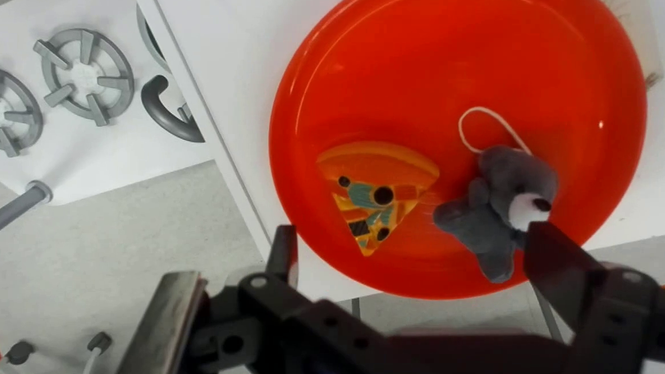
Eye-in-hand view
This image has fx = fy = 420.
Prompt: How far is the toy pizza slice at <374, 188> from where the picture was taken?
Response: approx. 22.4 centimeters

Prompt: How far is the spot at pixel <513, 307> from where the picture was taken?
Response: approx. 127.0 centimeters

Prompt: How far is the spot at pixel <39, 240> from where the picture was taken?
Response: approx. 138.9 centimeters

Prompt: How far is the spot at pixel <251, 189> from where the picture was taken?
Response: approx. 25.7 centimeters

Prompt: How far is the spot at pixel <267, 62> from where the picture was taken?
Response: approx. 22.4 centimeters

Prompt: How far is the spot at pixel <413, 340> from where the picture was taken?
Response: approx. 8.3 centimeters

